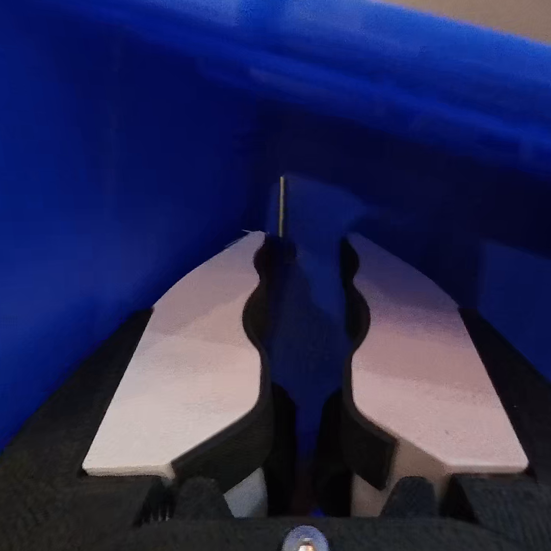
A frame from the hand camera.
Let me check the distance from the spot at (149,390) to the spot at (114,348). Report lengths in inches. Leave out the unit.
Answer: 0.6
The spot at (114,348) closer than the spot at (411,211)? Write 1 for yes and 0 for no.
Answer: 1
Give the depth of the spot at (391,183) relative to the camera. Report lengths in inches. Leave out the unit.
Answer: 5.3
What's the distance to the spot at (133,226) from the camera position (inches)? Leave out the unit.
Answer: 3.5
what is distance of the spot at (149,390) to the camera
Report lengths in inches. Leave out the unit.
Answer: 3.1
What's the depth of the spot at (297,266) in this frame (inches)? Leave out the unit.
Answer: 6.1
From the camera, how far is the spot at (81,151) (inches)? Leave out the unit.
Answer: 2.7
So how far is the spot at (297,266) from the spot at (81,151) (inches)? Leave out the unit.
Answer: 3.8
